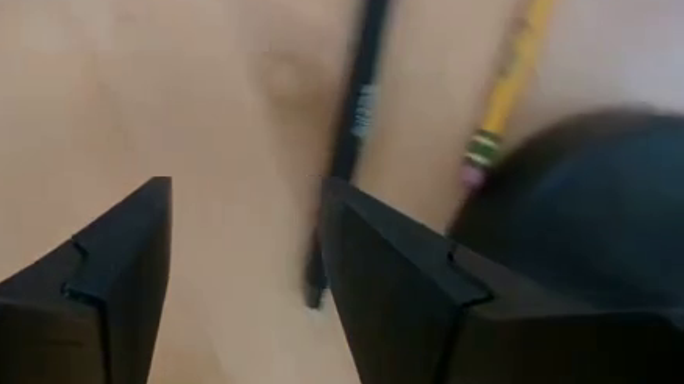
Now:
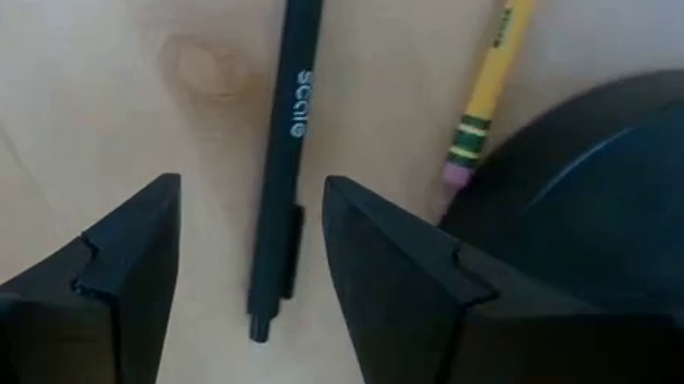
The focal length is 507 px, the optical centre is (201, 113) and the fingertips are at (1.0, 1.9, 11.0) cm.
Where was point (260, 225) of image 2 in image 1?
[320, 208]
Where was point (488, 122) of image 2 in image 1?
[498, 136]
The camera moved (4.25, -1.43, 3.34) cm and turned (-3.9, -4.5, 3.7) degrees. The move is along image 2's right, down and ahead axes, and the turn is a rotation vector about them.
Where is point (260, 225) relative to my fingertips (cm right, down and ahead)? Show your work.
In image 1: (320, 208)
Lens distortion: small
Without the rotation = (320, 208) rotated by (3.9, 4.5, -3.7) degrees = (366, 165)
Disparity in x = 366 - 260 = 106 px
Pixels from centre = 366 - 201 = 165 px
Depth = (focal length · move right - pixels from centre · move ahead) / disparity = (507 · 4.25 - 165 · 3.34) / 106 = (2154.75 - 551.1) / 106 = 1603.65 / 106 = 15.1 cm
Right of the camera = (x - centre x) · depth / focal length = (260 - 201) · 15.1 / 507 = 1.8 cm
Down from the camera = (y - centre y) · depth / focal length = (225 - 113) · 15.1 / 507 = 3.3 cm
From the fingertips = (right, down, depth) - fingertips = (1.8, 3.3, 15.1) - (1.0, 1.9, 11.0) = (0.8, 1.4, 4.1) cm
Between the fingers? no
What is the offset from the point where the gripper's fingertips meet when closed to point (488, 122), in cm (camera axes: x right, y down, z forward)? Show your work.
In image 1: (498, 136)
Lens distortion: small
Without the rotation = (498, 136) rotated by (3.9, 4.5, -3.7) degrees = (554, 80)
Disparity in x = 554 - 488 = 66 px
Pixels from centre = 554 - 201 = 353 px
Depth = (focal length · move right - pixels from centre · move ahead) / disparity = (507 · 4.25 - 353 · 3.34) / 66 = (2154.75 - 1179.02) / 66 = 975.73 / 66 = 14.8 cm
Right of the camera = (x - centre x) · depth / focal length = (488 - 201) · 14.8 / 507 = 8.4 cm
Down from the camera = (y - centre y) · depth / focal length = (122 - 113) · 14.8 / 507 = 0.3 cm
From the fingertips = (right, down, depth) - fingertips = (8.4, 0.3, 14.8) - (1.0, 1.9, 11.0) = (7.4, -1.6, 3.8) cm
Between the fingers? no
